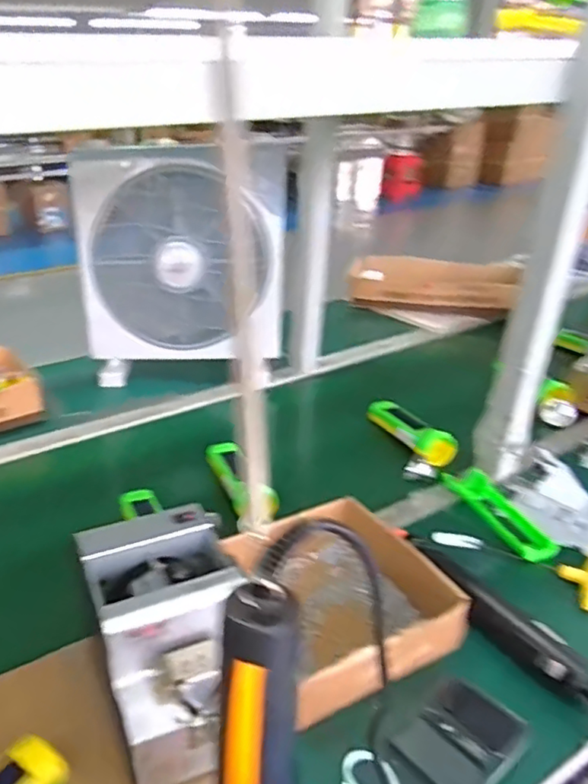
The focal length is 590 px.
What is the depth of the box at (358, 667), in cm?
62.4
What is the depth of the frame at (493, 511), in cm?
77.7
